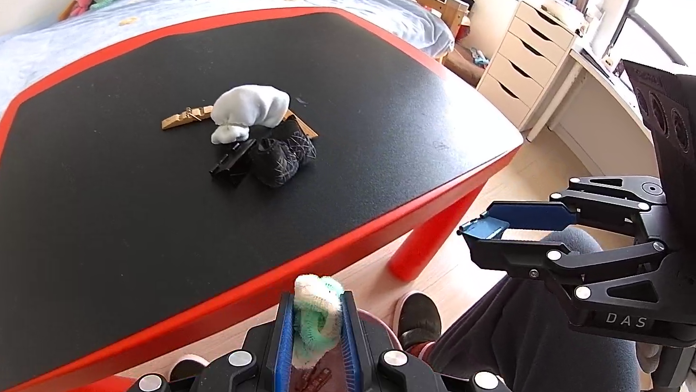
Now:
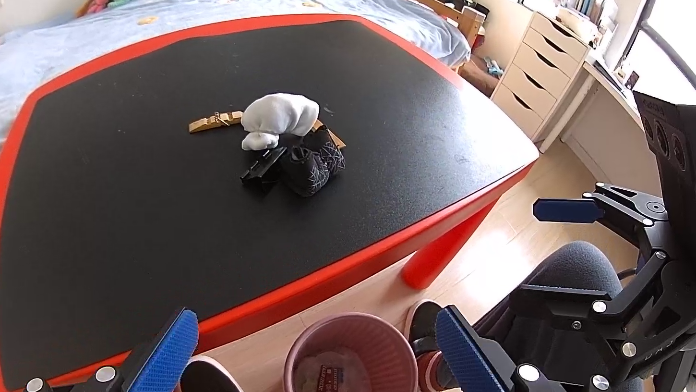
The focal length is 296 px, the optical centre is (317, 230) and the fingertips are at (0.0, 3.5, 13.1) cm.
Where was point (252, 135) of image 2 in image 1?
[221, 128]
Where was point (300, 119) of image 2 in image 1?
[269, 110]
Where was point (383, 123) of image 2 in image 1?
[358, 112]
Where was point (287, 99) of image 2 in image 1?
[255, 90]
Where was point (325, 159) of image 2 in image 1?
[293, 149]
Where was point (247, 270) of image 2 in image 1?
[217, 264]
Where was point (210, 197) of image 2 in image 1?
[180, 193]
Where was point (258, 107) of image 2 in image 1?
[227, 100]
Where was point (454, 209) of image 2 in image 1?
[433, 196]
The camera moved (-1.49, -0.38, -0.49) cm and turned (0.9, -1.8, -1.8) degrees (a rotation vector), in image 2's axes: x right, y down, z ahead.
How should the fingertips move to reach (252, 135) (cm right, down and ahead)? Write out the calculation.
Match in image 1: (221, 128)
Lens distortion: too large to triangulate
Depth ≈ 23.5 cm
Right of the camera ≈ -5.4 cm
Down from the camera ≈ -8.0 cm
Offset = (right, down, depth) - fingertips = (-5.4, -8.0, 23.5) - (0.0, 3.5, 13.1) = (-5.4, -11.5, 10.4) cm
Between the fingers? no
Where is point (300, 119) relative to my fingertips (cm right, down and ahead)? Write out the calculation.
Match in image 1: (269, 110)
Lens distortion: small
With the camera's turn undone = (269, 110) rotated by (-0.9, 1.8, 1.8) degrees = (282, 115)
Parallax in x = 282 - 300 = -18 px
Pixels from centre = 282 - 317 = -35 px
Depth = (focal length × move right - pixels from centre × move ahead) / parallax = (296 × (-1.49) - (-35) × (-0.49)) / (-18) = (-441.04 - 17.15) / (-18) = -458.19 / (-18) = 25.5 cm
Right of the camera ≈ -1.5 cm
Down from the camera ≈ -10.0 cm
Offset = (right, down, depth) - fingertips = (-1.5, -10.0, 25.5) - (0.0, 3.5, 13.1) = (-1.5, -13.5, 12.4) cm
Between the fingers? no
